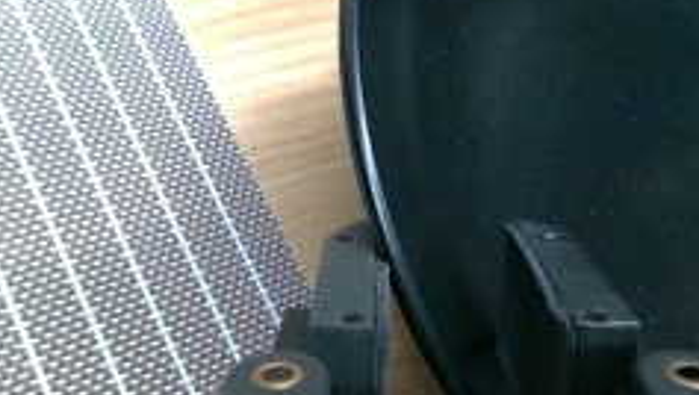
Q: the depth at the surface at (246, 51)? (Unit: m) Answer in JSON.
A: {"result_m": 0.191}
Q: what is distance of the surface at (673, 290) to the camera
(Unit: m) Answer in JSON.
A: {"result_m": 0.165}
Q: If I drew a straight line from the surface at (199, 142) to the surface at (582, 51), how long would it be? (Unit: m) Answer in JSON.
A: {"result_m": 0.110}
Q: what is distance of the surface at (502, 28) to the camera
(Unit: m) Answer in JSON.
A: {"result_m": 0.170}
Q: Would the surface at (629, 181) be more than 0.086 m from the camera in this shot? Answer in JSON.
A: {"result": true}
Q: i need the depth for the surface at (582, 51)
(Unit: m) Answer in JSON.
A: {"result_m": 0.183}
Q: How much distance separates the camera from the surface at (594, 163)? (Unit: m) Answer in JSON.
A: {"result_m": 0.172}
